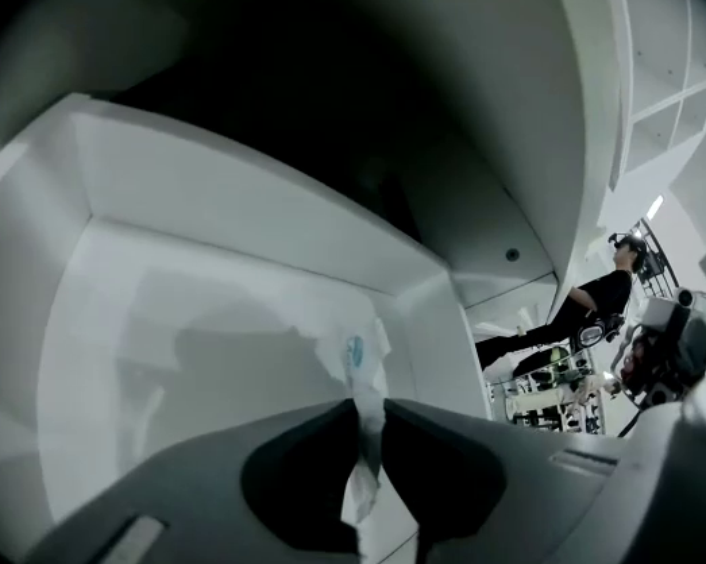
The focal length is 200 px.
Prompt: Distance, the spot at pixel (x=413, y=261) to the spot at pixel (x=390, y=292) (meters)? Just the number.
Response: 0.068

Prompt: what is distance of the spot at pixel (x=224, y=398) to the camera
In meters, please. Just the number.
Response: 0.108

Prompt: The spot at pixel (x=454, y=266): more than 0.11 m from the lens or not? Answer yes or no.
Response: yes

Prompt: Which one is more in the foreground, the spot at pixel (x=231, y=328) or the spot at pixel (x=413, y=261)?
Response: spot at pixel (x=231, y=328)

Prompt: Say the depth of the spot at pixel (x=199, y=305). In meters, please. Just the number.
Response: 0.122

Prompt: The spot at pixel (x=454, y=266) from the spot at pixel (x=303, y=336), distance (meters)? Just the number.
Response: 0.189

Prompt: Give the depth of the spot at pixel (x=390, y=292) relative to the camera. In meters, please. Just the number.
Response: 0.253

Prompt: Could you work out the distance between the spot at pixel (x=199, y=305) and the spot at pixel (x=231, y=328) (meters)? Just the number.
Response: 0.027

